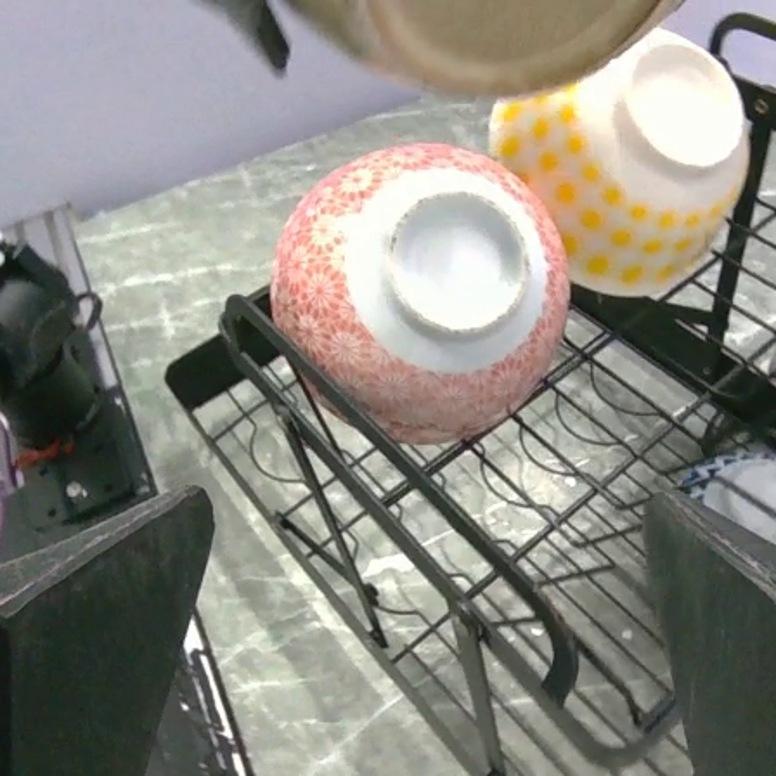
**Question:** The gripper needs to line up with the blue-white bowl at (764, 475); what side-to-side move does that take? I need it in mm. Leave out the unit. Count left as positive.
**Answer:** -174

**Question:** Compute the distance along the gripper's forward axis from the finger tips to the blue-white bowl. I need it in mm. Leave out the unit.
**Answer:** 157

